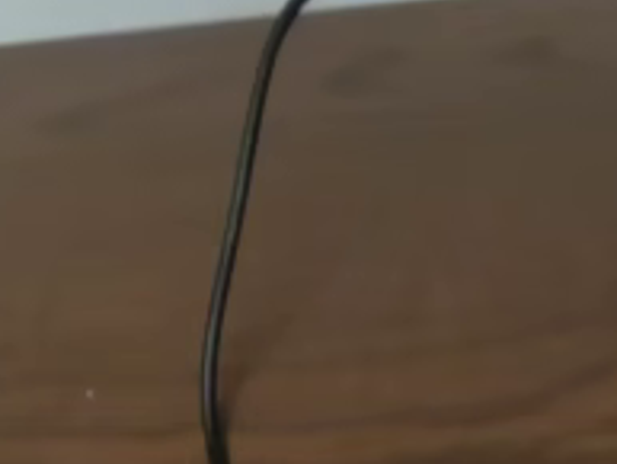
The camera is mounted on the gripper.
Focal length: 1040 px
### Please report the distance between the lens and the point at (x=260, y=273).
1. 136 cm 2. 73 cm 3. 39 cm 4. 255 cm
3

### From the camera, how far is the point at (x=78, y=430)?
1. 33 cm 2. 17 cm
1

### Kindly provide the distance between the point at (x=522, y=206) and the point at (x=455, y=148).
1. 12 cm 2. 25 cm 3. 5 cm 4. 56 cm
3

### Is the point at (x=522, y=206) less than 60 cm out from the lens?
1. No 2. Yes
2

